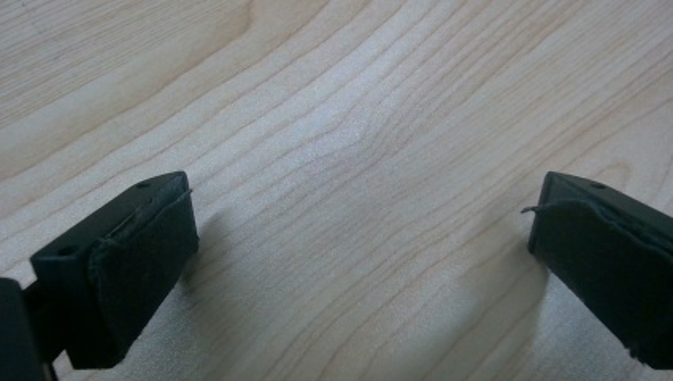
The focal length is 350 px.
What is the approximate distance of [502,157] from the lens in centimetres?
10.7

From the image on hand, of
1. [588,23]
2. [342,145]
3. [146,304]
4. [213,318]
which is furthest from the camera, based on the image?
[588,23]

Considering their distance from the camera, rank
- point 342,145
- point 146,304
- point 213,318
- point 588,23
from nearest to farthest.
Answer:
1. point 146,304
2. point 213,318
3. point 342,145
4. point 588,23

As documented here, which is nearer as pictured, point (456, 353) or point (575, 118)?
point (456, 353)

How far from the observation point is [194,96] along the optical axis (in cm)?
11.6

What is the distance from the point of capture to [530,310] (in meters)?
0.089

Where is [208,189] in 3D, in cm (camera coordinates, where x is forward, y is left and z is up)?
(10.3, 3.8, 0.0)

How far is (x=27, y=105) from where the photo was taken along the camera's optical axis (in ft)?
0.375

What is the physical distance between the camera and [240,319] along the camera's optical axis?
89mm

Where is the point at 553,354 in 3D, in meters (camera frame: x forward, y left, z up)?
(0.085, -0.054, -0.041)

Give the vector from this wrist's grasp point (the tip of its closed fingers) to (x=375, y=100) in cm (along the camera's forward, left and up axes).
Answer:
(0.4, -0.3, 3.2)

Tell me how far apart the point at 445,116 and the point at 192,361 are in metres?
0.102

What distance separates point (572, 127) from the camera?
0.366 ft

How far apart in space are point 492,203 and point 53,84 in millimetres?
150

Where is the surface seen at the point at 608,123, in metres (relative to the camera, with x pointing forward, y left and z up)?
(0.112, -0.089, 0.022)

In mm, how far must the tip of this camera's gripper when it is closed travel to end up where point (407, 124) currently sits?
27

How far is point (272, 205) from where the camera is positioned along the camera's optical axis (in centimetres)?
10.1

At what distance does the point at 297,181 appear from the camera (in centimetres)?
10.4

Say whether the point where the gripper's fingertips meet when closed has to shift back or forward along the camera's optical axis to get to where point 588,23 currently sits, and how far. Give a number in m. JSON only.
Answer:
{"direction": "forward", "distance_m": 0.018}

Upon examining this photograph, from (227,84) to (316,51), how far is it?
3.4 cm

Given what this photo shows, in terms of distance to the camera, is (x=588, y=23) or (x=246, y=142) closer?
(x=246, y=142)

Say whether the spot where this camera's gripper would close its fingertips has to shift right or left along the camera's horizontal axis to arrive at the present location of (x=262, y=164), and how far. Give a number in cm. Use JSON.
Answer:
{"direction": "left", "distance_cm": 3.3}

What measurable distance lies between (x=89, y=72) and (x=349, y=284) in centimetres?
11.6

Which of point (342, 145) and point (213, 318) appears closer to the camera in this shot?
point (213, 318)

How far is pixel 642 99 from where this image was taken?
11.6 centimetres

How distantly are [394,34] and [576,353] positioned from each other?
0.114 m
